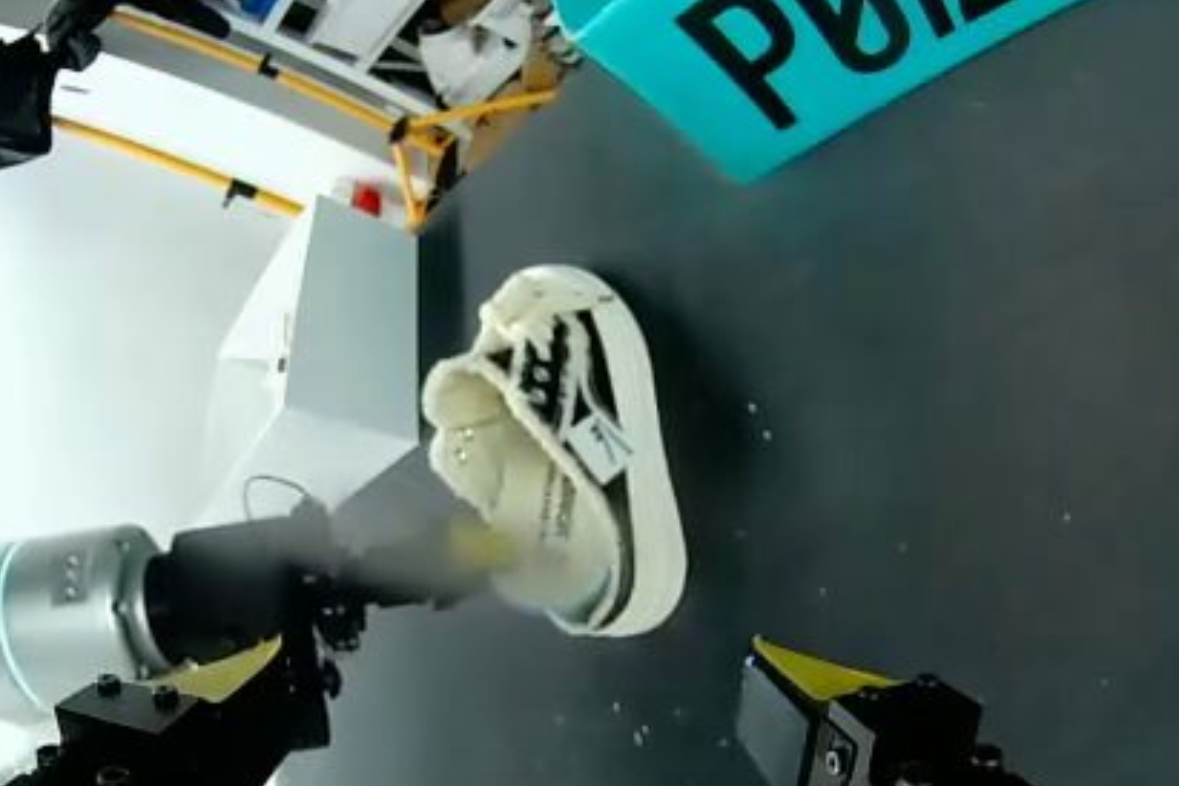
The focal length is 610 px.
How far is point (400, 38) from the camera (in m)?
2.227
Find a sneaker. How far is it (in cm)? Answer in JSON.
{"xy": [540, 414], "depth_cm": 30.5}
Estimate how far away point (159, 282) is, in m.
1.653
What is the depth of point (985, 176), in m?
0.216
